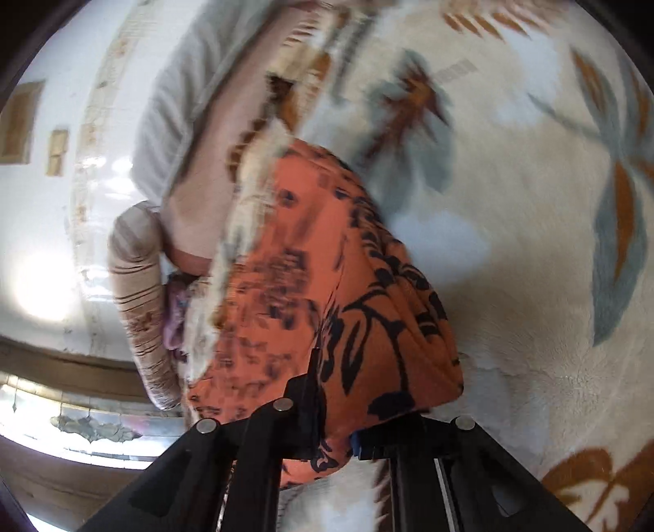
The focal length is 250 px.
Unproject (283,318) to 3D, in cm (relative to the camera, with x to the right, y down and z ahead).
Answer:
(-3.8, 2.4, 19.9)

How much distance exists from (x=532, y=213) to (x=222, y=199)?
515 millimetres

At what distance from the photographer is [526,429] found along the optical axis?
0.228 feet

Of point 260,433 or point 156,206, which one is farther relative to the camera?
point 156,206

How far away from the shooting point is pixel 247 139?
1.209ft

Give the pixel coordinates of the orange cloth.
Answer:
(368, 286)

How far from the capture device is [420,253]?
132 millimetres

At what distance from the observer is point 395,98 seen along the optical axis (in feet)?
0.50

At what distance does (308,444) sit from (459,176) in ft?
0.46

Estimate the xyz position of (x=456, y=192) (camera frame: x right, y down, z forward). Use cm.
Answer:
(6.6, -5.0, 11.5)

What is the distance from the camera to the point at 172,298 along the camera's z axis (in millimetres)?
579

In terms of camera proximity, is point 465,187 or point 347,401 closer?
point 347,401

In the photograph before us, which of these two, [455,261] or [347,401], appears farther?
[455,261]

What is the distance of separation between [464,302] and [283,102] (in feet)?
1.26

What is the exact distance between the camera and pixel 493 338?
0.306 ft

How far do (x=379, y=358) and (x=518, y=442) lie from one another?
78mm

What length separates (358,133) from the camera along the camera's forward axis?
0.606 feet

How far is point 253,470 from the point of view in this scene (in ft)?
0.17
